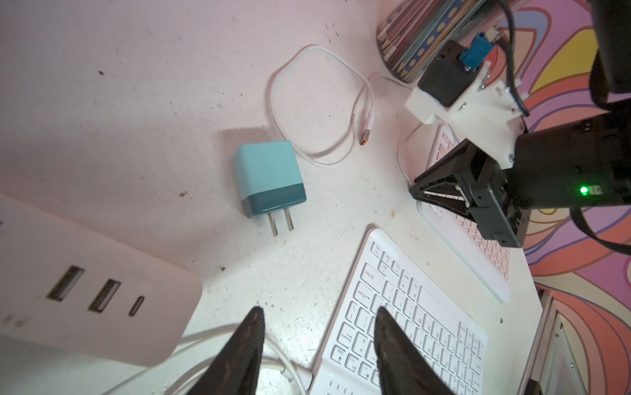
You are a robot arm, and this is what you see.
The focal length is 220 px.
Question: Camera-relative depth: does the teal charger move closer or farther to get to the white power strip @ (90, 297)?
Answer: closer

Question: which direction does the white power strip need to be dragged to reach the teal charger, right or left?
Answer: right

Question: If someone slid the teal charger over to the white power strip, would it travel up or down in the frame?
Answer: down

